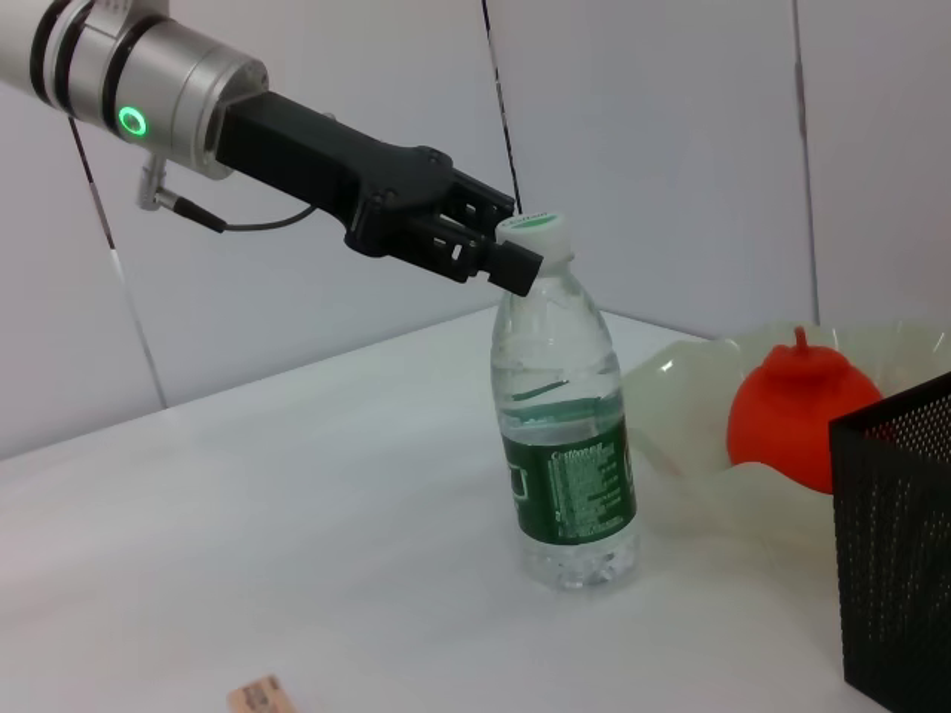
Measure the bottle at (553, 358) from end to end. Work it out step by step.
Real span ≈ 18.5 cm
Edges: (536, 214), (582, 587)
Apparent span = √((582 - 536)² + (587 - 214)²) = 376 px
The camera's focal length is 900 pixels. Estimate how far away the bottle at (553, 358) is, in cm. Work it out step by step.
Distance from the camera = focal length · real span / apparent span = 900 · 18.5 / 376 = 44.3 cm
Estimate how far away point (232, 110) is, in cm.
37.7
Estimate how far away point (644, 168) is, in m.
0.761
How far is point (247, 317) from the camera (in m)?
0.881
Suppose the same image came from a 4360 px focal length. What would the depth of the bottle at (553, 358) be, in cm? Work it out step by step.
Distance from the camera = focal length · real span / apparent span = 4360 · 18.5 / 376 = 214.5 cm
